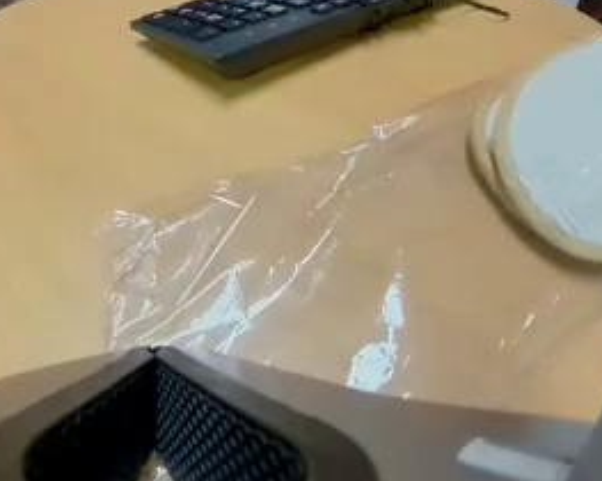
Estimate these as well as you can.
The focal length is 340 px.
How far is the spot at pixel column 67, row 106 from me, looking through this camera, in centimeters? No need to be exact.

That's 20cm.

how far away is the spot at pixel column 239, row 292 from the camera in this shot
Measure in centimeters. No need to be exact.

Somewhere near 14cm.

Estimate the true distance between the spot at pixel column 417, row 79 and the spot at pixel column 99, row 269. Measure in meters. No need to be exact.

Best guess: 0.25m.

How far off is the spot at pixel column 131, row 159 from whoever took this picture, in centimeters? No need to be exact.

It's roughly 17cm from the lens.

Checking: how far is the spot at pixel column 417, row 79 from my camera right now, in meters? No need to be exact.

0.25m from the camera.

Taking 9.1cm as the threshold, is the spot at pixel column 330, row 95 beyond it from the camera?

Yep.

